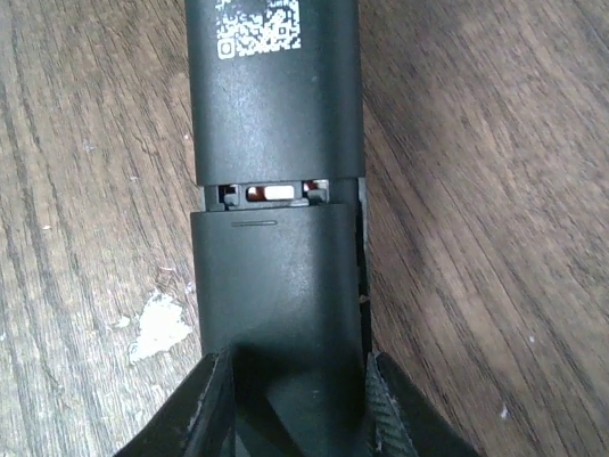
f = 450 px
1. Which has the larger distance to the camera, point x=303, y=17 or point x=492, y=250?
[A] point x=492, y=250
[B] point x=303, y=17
[A]
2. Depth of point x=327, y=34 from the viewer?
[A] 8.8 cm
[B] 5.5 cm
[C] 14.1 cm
[A]
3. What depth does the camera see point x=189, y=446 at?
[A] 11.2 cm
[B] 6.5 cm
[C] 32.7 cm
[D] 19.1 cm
[B]
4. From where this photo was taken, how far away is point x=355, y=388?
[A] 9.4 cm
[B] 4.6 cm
[A]
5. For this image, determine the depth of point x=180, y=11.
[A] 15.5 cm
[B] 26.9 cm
[A]
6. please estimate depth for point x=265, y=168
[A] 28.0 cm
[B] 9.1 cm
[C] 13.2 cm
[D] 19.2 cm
[B]
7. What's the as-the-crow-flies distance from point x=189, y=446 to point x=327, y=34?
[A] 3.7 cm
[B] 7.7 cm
[B]
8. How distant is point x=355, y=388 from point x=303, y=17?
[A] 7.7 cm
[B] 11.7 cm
[A]
